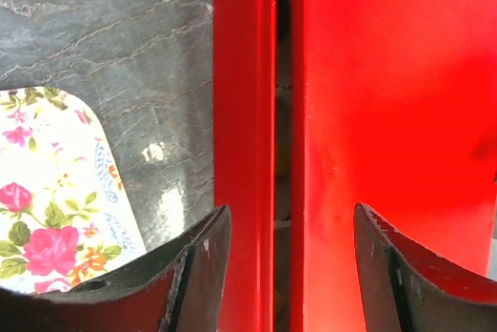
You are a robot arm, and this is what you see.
Question: Stitching this image onto the right end of a panorama, would the red box at [406, 40] sit nearer the stitch line than the far edge?
A: yes
B: no
Answer: B

Question: Which side edge of the image is the floral tray at [63, 228] not close to, right or left?
A: left
B: right
Answer: B

Question: Which side edge of the frame is the floral tray at [63, 228] farthest from: left or right?
A: left
B: right
Answer: B

